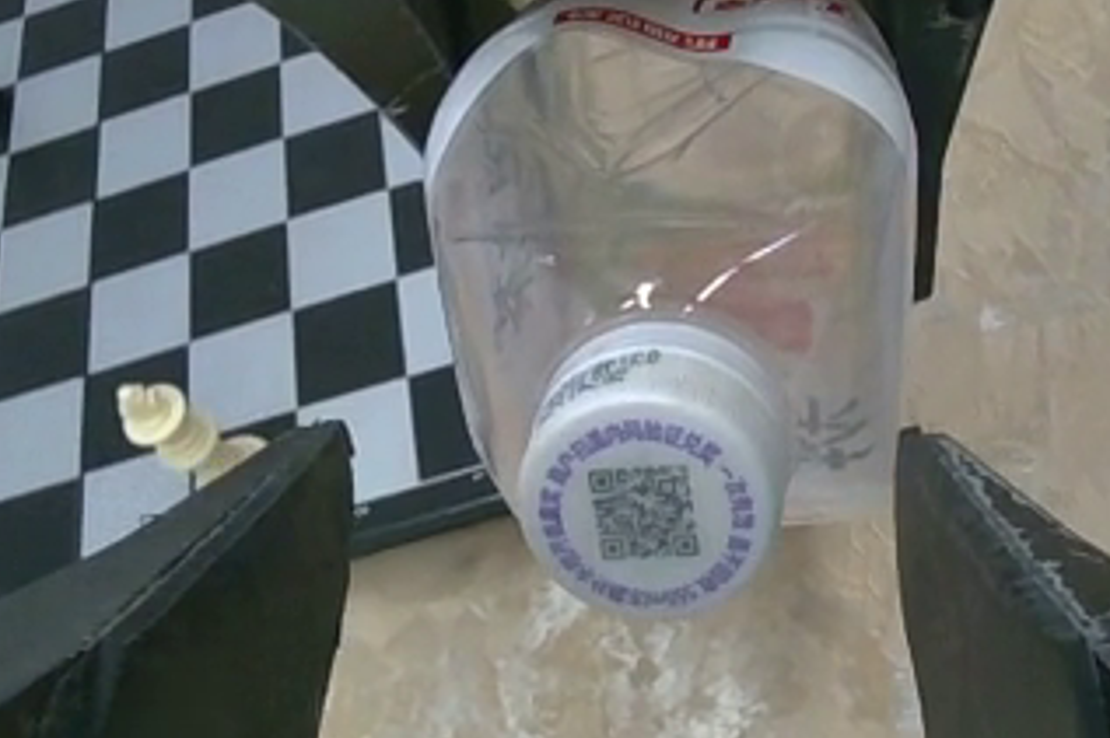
Prompt: Compared with the white pawn, does the bottle seen at [667, 162] have more room between it and the photo's bottom edge? Answer in JSON.
Response: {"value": "yes"}

Prompt: Suppose you skip the bottle seen at [667, 162] except when it is farther from the camera than the white pawn. Do you skip the bottle seen at [667, 162]? Answer in JSON.
Response: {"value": "yes"}

Prompt: Towing the white pawn and the white cap seen at [660, 459] away from the lens together, is the white cap seen at [660, 459] the trailing one? Answer in JSON.
Response: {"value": "yes"}

Prompt: Looking at the front of a transparency of this image, is the white pawn on the right or left of the bottle seen at [667, 162]? Answer in JSON.
Response: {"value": "left"}

Prompt: If the white cap seen at [660, 459] and the white pawn exchange spots in this image, where does the white cap seen at [660, 459] sit relative to the white pawn, right or left? Answer in JSON.
Response: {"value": "left"}

Prompt: If both sat the same distance from one lamp, which of the bottle seen at [667, 162] or the white cap seen at [660, 459] would cast the smaller shadow? Answer in JSON.
Response: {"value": "the white cap"}

